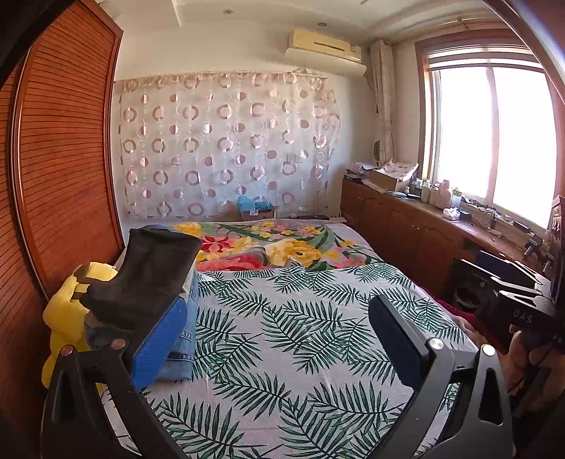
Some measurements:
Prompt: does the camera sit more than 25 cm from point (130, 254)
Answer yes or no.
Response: yes

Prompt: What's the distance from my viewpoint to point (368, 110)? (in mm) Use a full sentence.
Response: Point (368, 110) lies at roughly 1948 mm from the camera.

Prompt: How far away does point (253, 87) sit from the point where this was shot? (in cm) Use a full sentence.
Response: Seen from the camera, point (253, 87) lies at a depth of 165.3 cm.

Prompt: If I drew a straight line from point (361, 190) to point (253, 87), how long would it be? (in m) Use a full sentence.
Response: The estimated distance from point (253, 87) to point (361, 190) is 1.409 m.

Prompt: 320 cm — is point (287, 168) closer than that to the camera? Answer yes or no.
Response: yes

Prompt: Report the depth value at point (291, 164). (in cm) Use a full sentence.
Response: The z-distance from the camera to point (291, 164) is 203.4 cm.

